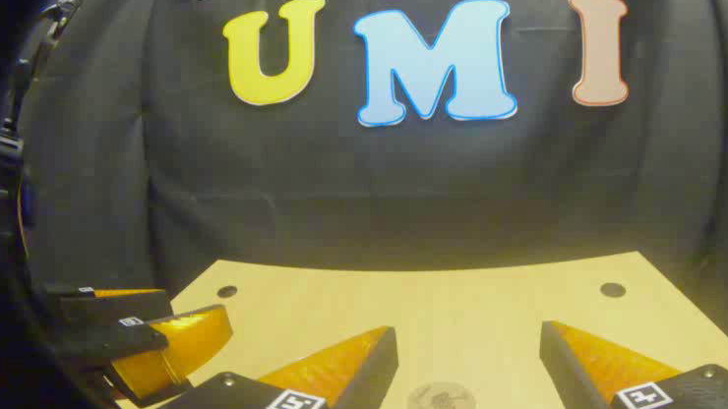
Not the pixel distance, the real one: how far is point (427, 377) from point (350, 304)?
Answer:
26.4 centimetres
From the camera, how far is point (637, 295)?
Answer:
42.1 centimetres
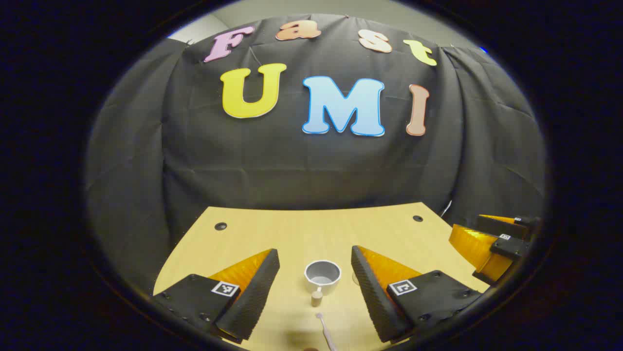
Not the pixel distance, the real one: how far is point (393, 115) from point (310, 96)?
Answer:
39.3 centimetres
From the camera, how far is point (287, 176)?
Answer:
71.5 centimetres
